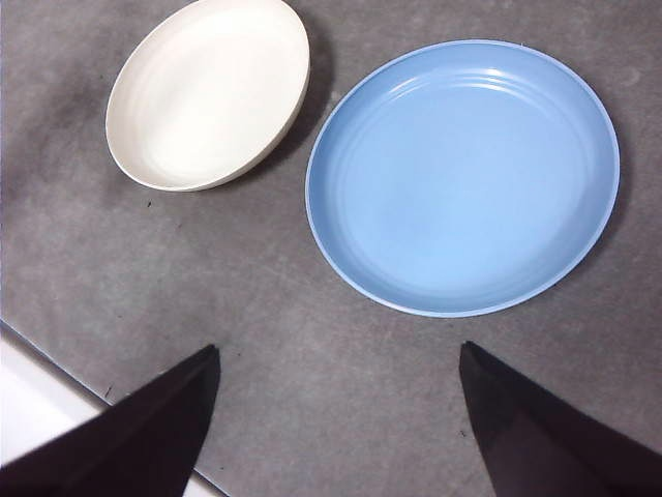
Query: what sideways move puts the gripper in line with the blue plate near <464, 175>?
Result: Right by 3.4 in
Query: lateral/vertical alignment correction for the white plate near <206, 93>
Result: Left by 4.8 in, then up by 1.9 in
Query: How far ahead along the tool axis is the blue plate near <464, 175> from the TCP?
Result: ~8.5 in
